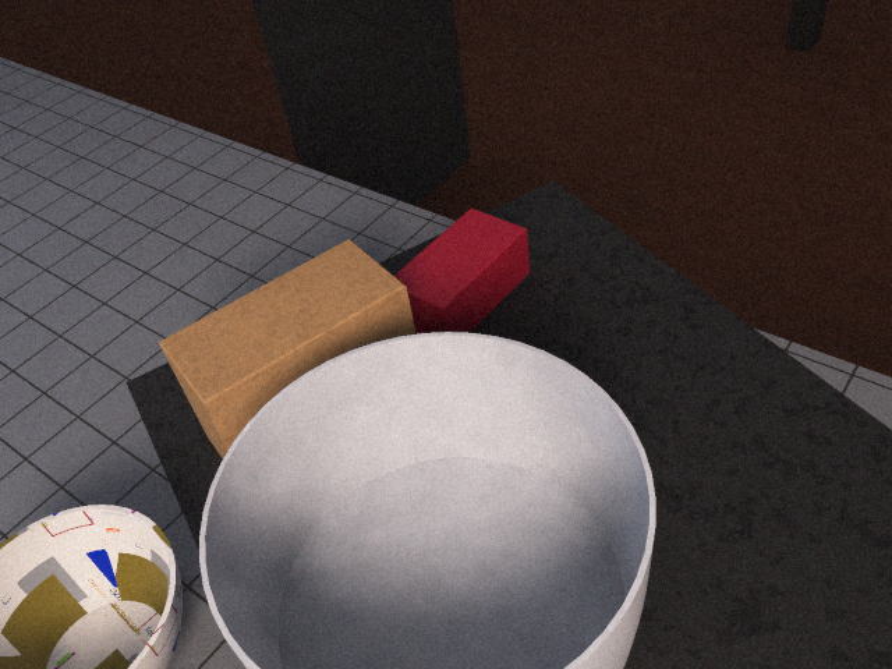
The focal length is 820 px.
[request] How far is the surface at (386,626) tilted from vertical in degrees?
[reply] 90
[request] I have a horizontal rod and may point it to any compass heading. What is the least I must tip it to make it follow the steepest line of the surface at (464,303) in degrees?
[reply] 90
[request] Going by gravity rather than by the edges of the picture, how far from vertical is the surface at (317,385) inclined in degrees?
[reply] 0
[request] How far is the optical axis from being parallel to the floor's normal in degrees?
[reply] 45
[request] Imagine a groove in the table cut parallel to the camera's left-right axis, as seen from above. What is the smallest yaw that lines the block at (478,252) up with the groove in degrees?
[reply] 52
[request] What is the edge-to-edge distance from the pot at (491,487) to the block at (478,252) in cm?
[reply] 6.8
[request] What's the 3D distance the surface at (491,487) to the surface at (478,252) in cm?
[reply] 13.2
